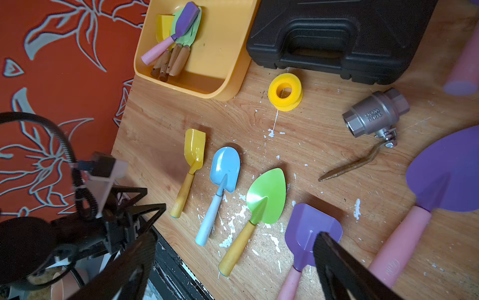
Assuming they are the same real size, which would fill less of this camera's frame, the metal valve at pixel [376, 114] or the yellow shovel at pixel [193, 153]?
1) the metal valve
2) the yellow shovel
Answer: 2
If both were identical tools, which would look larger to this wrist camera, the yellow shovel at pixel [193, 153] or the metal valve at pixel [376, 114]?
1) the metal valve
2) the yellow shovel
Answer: 1
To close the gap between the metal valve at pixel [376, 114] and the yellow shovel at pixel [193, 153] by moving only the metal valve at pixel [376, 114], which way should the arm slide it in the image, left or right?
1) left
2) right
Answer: 1
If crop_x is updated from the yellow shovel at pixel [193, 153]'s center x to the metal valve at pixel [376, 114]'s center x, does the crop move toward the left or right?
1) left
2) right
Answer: 2
